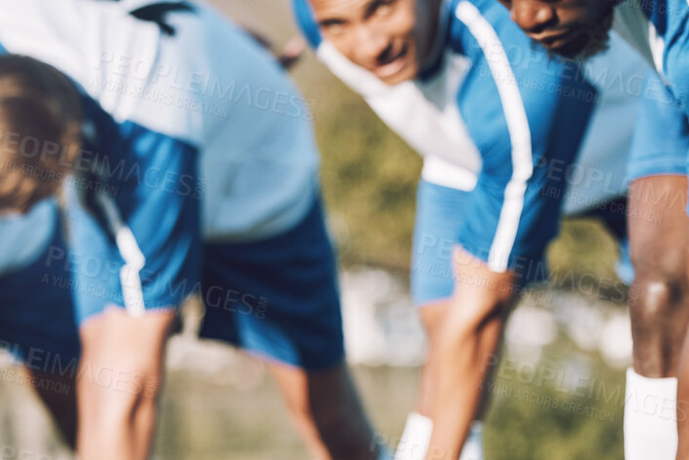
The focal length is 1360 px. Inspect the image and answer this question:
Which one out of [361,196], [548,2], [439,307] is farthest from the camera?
[361,196]

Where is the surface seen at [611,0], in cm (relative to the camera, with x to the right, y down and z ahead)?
(58, -50, 293)

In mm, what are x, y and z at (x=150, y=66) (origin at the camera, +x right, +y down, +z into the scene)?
(-658, -559, 4861)

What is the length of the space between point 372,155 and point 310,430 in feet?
64.0

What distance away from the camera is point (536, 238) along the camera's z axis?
3.86 metres

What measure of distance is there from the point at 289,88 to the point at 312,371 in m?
1.14

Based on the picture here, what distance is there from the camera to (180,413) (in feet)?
61.9

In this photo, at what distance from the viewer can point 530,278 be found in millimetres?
4220

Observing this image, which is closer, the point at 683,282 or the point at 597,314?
the point at 683,282

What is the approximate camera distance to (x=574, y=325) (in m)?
27.2

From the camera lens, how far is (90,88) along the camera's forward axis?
480 centimetres

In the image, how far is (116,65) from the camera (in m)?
4.86

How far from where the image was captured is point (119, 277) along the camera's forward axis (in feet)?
14.7

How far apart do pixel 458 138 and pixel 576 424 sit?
13288 mm

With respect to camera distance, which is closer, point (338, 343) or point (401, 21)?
point (401, 21)

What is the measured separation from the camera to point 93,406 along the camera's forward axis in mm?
4321

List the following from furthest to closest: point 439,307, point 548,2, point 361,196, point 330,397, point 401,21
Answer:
point 361,196 > point 330,397 > point 439,307 > point 401,21 > point 548,2

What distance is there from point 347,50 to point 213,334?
1.97 meters

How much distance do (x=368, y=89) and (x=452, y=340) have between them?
3.50ft

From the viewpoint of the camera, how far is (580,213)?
14.9 ft

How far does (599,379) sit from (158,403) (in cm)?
1382

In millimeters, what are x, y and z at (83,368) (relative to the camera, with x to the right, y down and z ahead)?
(-878, 472, 4785)
